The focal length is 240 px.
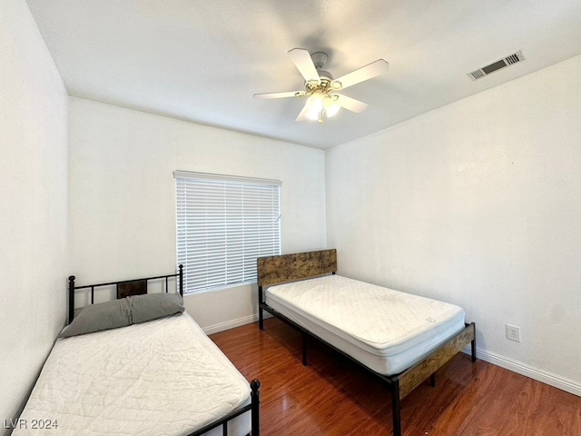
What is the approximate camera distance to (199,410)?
1.16m

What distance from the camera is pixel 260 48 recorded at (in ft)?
5.50

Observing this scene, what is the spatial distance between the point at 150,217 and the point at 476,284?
11.4 feet

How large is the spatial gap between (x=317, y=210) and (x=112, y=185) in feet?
9.19

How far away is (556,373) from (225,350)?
2.96m

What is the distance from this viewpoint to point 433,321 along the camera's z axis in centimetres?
196

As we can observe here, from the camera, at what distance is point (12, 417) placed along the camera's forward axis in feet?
3.86

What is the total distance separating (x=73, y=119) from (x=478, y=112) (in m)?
3.94

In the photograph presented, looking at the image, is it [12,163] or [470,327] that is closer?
[12,163]

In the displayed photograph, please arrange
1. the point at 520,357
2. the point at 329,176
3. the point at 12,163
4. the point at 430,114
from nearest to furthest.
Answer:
the point at 12,163 < the point at 520,357 < the point at 430,114 < the point at 329,176

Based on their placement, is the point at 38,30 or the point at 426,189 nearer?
the point at 38,30

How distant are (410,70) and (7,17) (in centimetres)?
249

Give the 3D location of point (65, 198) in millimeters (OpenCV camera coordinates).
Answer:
(-2023, -176, 2154)

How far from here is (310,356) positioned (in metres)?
2.50

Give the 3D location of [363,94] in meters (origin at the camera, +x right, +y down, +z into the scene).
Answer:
(0.71, -1.20, 2.31)

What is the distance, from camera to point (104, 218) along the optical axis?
241 cm

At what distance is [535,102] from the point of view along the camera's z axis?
2.04 m

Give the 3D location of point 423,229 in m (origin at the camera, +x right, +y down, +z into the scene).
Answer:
(1.56, 0.13, 2.81)

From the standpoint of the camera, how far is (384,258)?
10.6 ft

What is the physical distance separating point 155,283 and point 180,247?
46 cm

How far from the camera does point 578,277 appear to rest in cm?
185

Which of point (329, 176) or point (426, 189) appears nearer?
point (426, 189)

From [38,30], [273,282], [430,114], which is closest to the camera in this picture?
[38,30]
